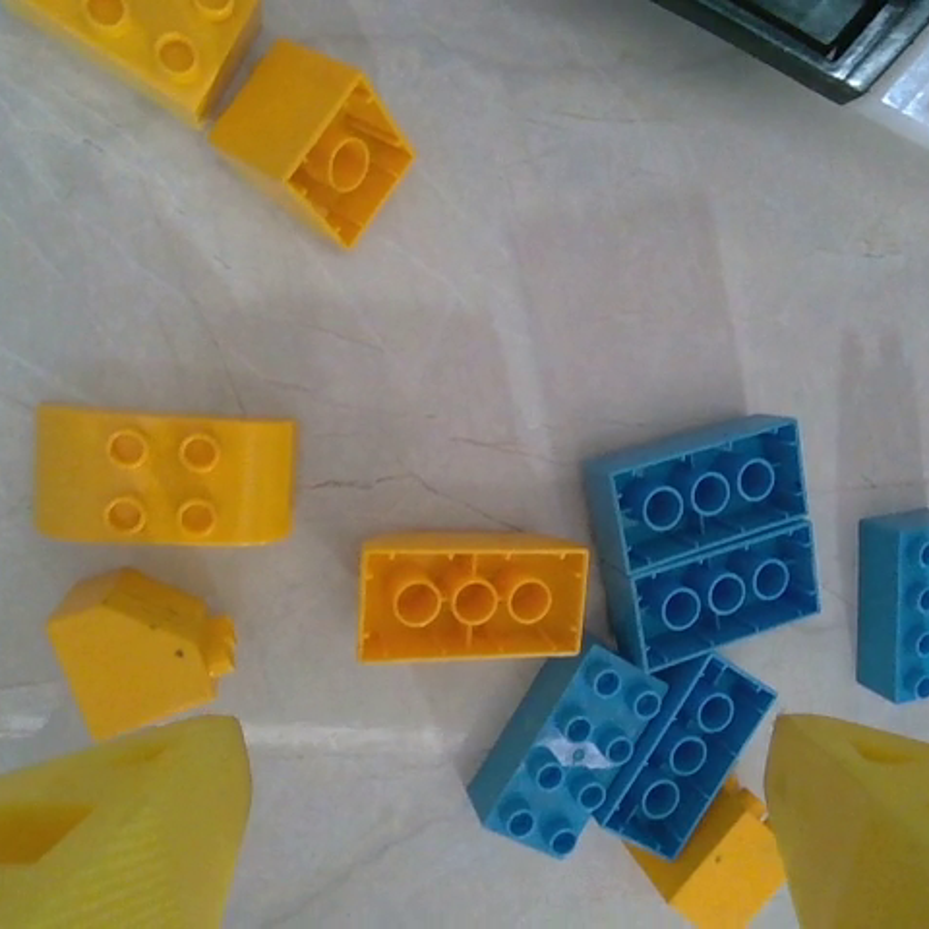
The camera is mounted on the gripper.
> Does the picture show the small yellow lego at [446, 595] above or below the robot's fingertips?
In the picture, the small yellow lego at [446, 595] is above the robot's fingertips.
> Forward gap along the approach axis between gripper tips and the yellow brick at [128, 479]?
The yellow brick at [128, 479]: 9.2 centimeters.
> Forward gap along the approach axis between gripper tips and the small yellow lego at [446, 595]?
The small yellow lego at [446, 595]: 10.4 centimeters.
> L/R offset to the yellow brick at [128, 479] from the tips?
Estimate: 8.9 centimeters left.
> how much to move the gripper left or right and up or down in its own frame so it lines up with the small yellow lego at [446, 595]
It's 1.6 centimeters left and 5.0 centimeters down.
